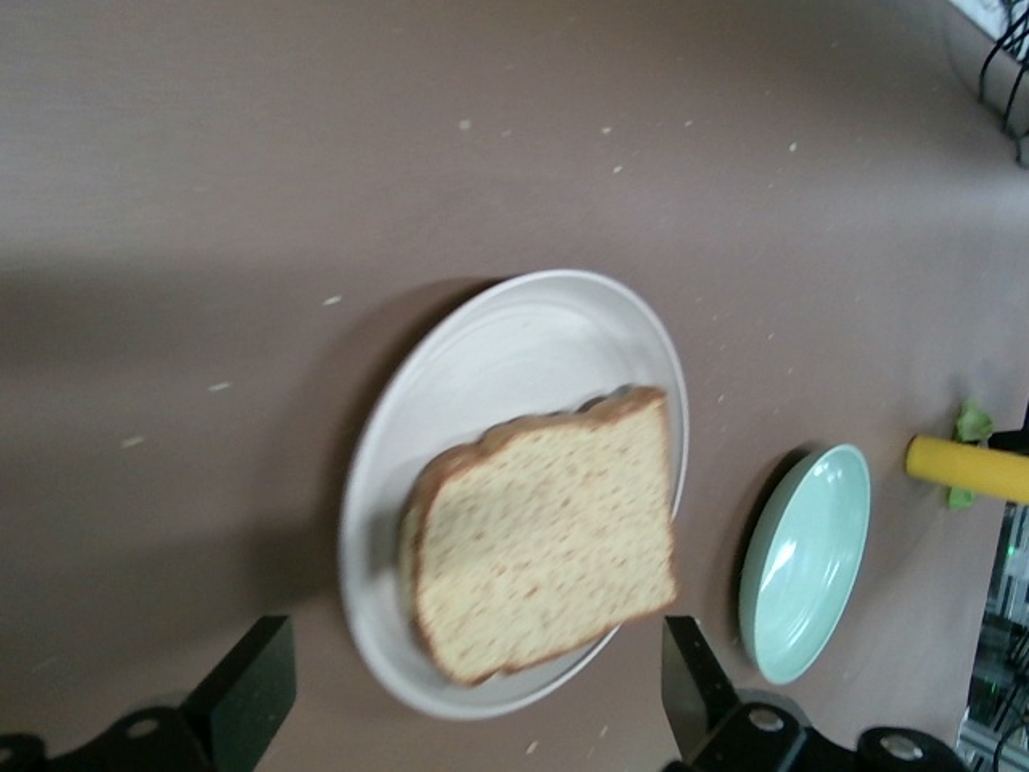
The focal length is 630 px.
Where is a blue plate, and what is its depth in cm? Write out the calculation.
Location: (801, 563)
Edges: (764, 675), (840, 446)
Size in the image = sqrt((840 - 764)**2 + (675 - 446)**2) = 241 px
Actual size ~ 19.4 cm
Distance from the camera = focal length * actual size / size in the image = 630 * 19.4 / 241 = 50.7 cm
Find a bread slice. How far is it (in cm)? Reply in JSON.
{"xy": [537, 526], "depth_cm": 27.2}
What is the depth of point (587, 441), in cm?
28.3
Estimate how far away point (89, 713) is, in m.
0.192
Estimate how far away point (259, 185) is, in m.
0.199
